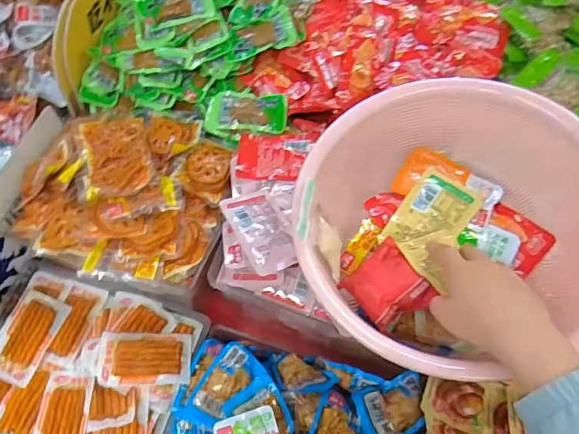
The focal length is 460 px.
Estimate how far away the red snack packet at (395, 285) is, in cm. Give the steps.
Edge pixels: (375, 248), (426, 307)
Real span ≈ 8.5 cm
Span in the image = √((426 − 375)² + (307 − 248)²) = 78 px
Distance = focal length × real span / span in the image = 460 × 8.5 / 78 = 50.1 cm
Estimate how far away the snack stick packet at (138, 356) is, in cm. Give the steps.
Edge pixels: (97, 359), (190, 359)
Real span ≈ 12.5 cm
Span in the image = 190 − 97 = 93 px
Distance = focal length × real span / span in the image = 460 × 12.5 / 93 = 61.8 cm
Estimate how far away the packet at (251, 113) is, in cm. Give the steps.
Edge pixels: (204, 114), (287, 114)
Real span ≈ 12.2 cm
Span in the image = 287 − 204 = 83 px
Distance = focal length × real span / span in the image = 460 × 12.2 / 83 = 67.6 cm
